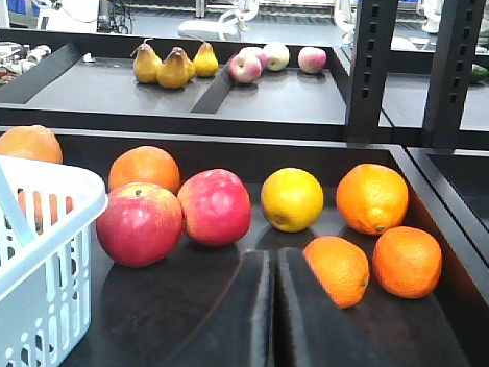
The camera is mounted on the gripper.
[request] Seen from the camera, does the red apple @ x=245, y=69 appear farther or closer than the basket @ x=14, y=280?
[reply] farther
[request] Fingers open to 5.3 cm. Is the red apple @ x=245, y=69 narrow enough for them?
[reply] No.
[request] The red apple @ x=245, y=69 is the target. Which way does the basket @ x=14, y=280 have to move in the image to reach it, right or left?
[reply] right
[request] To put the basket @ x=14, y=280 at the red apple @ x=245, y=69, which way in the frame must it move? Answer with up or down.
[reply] up
